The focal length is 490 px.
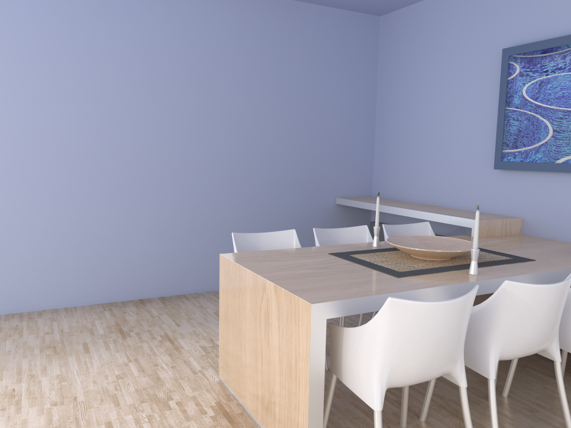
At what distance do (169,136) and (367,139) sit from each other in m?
2.08

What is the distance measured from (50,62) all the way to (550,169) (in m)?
3.72

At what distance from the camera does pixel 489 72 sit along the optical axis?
3.90 m

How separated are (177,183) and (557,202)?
2968 millimetres

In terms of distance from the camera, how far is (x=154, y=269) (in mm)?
4298

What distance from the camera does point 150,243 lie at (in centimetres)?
426

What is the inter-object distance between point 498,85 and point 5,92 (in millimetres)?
3719

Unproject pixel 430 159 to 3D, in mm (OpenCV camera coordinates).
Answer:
(1321, -501, 4514)

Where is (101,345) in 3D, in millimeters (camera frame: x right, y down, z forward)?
(-1207, 862, 3247)

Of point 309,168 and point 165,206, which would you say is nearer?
point 165,206

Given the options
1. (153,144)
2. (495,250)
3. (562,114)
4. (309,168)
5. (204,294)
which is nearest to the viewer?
(495,250)

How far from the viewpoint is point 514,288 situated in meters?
1.98

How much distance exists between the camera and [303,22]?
15.3 feet

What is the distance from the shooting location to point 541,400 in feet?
8.63

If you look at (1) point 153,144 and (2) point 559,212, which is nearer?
(2) point 559,212

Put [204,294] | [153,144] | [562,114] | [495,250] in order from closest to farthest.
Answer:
1. [495,250]
2. [562,114]
3. [153,144]
4. [204,294]

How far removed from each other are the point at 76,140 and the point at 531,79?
344 cm

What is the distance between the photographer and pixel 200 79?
429 centimetres

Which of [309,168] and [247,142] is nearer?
[247,142]

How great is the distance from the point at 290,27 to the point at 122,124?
1808 millimetres

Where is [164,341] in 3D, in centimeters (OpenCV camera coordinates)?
(-82, 86, 333)

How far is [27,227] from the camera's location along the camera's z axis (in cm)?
381

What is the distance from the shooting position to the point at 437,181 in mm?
4442
